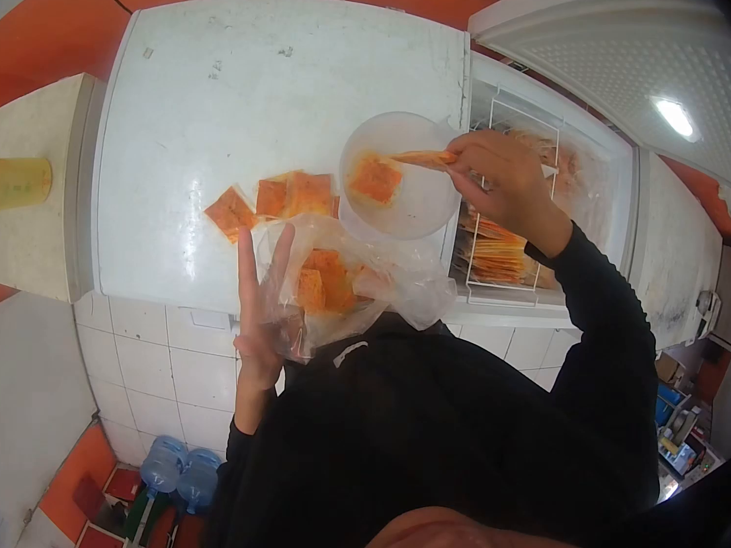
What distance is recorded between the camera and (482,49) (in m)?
0.522

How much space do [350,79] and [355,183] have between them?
0.193 meters

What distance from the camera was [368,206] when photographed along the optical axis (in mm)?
491

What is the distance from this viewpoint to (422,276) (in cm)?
45.5

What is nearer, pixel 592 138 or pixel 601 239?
pixel 592 138

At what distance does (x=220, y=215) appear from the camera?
0.452 meters

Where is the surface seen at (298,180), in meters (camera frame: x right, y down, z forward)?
(-0.106, -0.151, 0.458)

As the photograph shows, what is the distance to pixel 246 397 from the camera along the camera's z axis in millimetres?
283

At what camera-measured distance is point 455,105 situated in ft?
1.584

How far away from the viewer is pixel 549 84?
566 mm

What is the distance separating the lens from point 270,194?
45.2cm

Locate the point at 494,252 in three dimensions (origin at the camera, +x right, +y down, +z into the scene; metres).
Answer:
(0.346, -0.057, 0.752)

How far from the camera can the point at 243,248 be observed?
0.259 metres

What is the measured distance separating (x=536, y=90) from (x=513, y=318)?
2.018 ft

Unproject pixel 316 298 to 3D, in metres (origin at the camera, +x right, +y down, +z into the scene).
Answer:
(-0.079, 0.040, 0.480)

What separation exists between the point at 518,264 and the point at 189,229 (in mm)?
812

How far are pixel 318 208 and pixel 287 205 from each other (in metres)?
0.049

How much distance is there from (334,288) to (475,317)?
39.7 cm

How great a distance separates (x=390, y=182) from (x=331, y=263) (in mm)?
166
